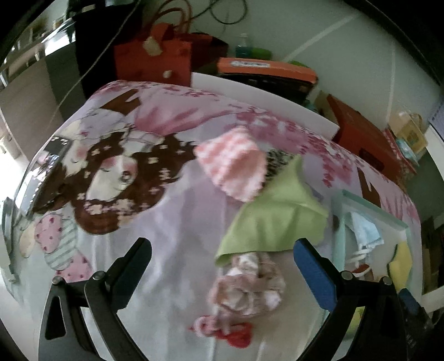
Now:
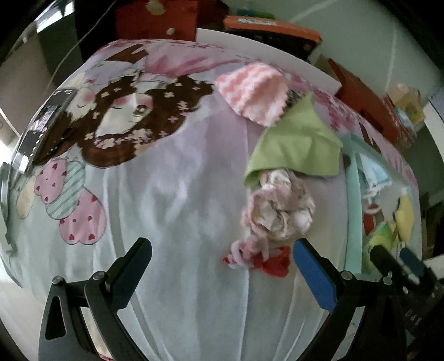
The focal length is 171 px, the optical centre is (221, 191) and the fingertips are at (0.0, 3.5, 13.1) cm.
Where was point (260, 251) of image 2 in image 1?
[220, 329]
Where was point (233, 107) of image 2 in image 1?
[212, 179]
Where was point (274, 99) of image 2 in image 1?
[252, 174]
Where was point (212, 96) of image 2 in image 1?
[195, 162]
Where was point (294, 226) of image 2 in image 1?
[260, 305]
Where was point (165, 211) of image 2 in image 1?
[142, 283]
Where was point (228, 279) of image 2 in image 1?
[196, 342]
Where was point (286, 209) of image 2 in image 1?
[253, 291]
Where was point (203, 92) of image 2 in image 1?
[187, 157]
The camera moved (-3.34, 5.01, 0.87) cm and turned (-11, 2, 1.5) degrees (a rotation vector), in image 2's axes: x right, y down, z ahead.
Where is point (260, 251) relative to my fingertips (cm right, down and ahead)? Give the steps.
Match in image 1: (220, 329)
Lens distortion: noticeable, but triangulation still works here
With the camera's turn undone = (220, 329) rotated by (11, -2, -1.5) degrees = (217, 282)
Parallax in x = 217 - 260 = -43 px
Pixels from centre = 217 - 221 = -4 px
Depth = (focal length * move right - pixels from centre * move ahead) / parallax = (171 * (-3.34) - (-4) * 0.87) / (-43) = (-571.14 - (-3.48)) / (-43) = -567.66 / (-43) = 13.2 cm
Right of the camera ~ 3.3 cm
Down from the camera ~ 4.9 cm
Offset = (right, down, depth) - fingertips = (3.3, 4.9, 13.2) - (0.0, 3.5, 13.1) = (3.3, 1.4, 0.1) cm
Between the fingers? maybe
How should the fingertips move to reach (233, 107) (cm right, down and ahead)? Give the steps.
Match in image 1: (212, 179)
Lens distortion: too large to triangulate
Depth by eye ~ 19.2 cm
Right of the camera ~ 1.5 cm
Down from the camera ~ -10.3 cm
Offset = (right, down, depth) - fingertips = (1.5, -10.3, 19.2) - (0.0, 3.5, 13.1) = (1.5, -13.8, 6.1) cm
Between the fingers? no
